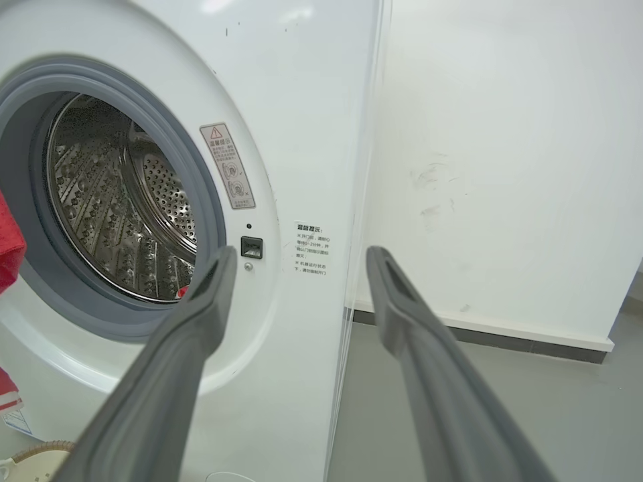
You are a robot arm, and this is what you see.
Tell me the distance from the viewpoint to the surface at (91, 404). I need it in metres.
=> 0.464 metres
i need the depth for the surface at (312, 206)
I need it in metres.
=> 0.285 metres
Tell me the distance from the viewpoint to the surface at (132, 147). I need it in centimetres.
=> 70.6 centimetres
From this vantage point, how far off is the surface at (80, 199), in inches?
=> 23.2 inches
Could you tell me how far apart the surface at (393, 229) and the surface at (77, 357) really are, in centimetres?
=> 75.2 centimetres
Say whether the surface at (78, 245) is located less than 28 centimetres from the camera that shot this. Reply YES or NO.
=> NO
